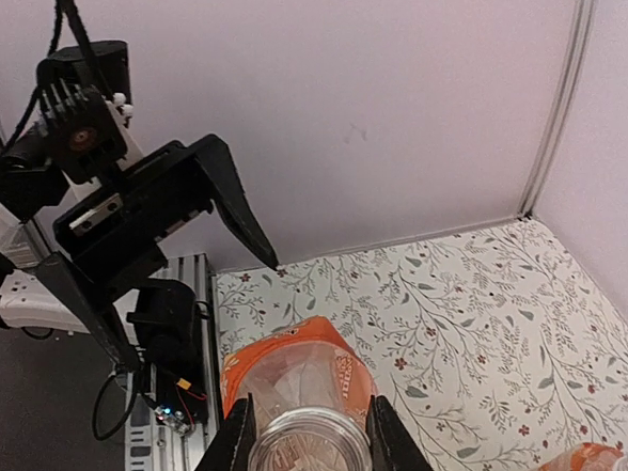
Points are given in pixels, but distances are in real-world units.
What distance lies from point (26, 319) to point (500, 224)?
858 millimetres

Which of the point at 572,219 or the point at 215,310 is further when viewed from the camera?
the point at 572,219

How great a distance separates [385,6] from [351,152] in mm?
240

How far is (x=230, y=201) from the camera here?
0.190 m

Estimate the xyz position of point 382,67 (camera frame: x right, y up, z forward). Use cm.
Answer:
(10.5, 25.2, 50.2)

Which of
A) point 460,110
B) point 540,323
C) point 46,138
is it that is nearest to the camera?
point 46,138

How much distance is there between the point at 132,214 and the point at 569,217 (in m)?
0.794

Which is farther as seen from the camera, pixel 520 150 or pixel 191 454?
pixel 520 150

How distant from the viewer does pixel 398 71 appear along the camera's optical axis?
0.510 metres

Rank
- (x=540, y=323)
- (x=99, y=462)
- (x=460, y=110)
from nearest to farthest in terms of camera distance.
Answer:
(x=99, y=462), (x=540, y=323), (x=460, y=110)

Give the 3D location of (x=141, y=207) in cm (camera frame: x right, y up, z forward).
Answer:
(-10.4, 1.7, 20.3)

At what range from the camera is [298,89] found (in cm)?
49.7

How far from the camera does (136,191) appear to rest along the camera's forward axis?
0.630 feet

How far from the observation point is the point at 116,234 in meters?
0.206

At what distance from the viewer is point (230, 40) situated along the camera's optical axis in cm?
42.7

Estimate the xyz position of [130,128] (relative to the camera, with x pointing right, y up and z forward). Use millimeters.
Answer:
(-266, 154, 467)

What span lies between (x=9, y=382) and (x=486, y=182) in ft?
3.183

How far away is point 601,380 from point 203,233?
2.369 feet

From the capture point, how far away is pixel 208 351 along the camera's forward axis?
0.497 m

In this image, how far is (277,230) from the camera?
0.653 metres

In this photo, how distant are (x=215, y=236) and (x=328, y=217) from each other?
206mm

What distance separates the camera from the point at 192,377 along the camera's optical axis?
0.455 metres

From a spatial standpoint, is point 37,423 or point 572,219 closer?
point 37,423
